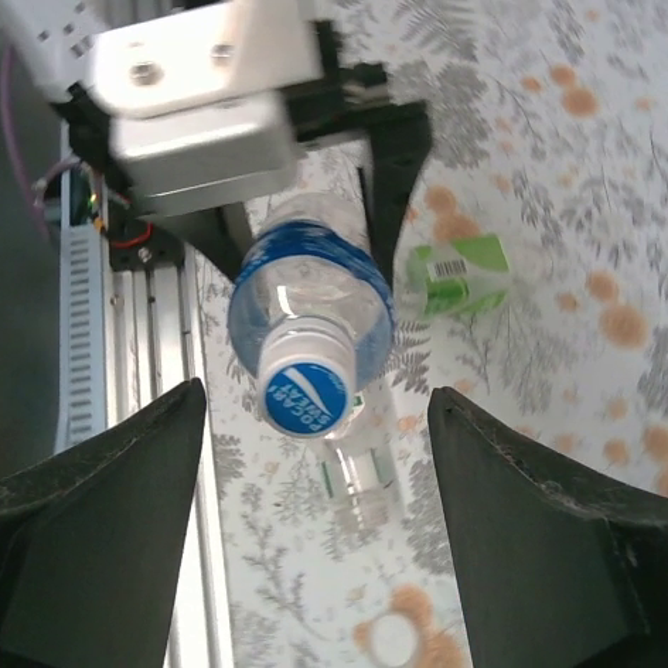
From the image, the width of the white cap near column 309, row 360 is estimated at 2.9 cm.
